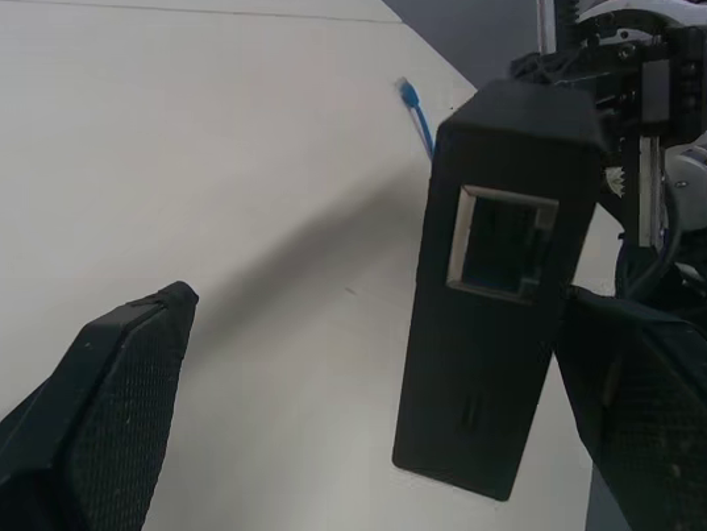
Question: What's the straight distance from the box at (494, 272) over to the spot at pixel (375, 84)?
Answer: ~16.6 inches

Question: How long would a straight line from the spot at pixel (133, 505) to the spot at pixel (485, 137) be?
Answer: ~2.8 inches

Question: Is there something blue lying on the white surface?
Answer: Yes, there is.

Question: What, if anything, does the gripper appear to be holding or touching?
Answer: A black box-like object with a square opening appears to touch the right finger.

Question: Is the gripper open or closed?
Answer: It is open.

